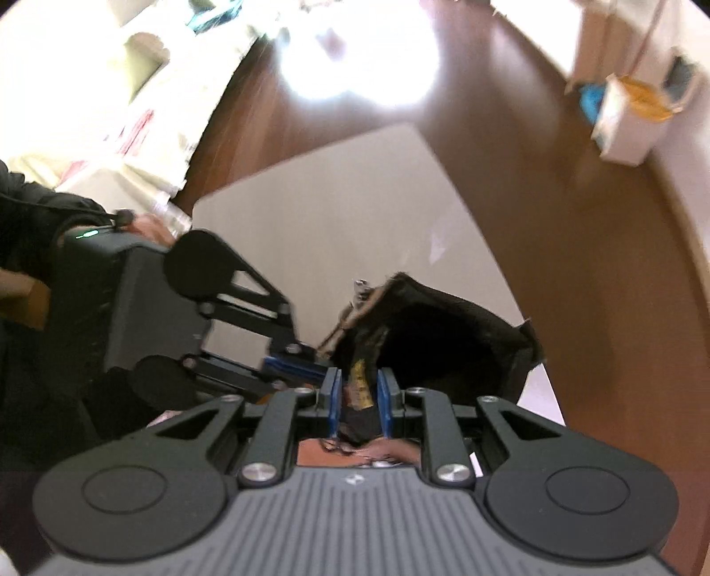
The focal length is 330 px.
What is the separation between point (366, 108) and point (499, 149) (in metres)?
0.725

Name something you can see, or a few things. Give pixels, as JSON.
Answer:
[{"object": "dark sleeve", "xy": [35, 221]}]

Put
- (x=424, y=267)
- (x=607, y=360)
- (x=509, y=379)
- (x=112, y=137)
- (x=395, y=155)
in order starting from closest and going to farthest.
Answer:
(x=509, y=379) < (x=424, y=267) < (x=395, y=155) < (x=607, y=360) < (x=112, y=137)

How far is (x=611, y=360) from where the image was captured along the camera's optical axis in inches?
34.28

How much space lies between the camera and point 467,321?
0.772 ft

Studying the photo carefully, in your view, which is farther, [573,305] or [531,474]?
[573,305]

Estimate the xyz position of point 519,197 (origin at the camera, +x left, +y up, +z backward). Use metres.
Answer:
(-0.652, 0.421, -1.155)

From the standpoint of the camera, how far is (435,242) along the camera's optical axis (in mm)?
411

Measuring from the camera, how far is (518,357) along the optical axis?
0.721ft

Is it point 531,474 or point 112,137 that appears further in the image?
point 112,137

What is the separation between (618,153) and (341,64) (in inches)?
68.48

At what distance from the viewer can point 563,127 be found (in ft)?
4.013

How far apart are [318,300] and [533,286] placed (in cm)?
90.4

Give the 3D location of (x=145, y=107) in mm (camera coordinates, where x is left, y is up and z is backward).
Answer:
(1219, 1133, -1364)

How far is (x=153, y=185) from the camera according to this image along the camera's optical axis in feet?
4.007

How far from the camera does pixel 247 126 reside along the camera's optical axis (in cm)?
170.0

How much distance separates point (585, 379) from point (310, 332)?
971 mm

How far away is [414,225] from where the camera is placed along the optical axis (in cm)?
42.6
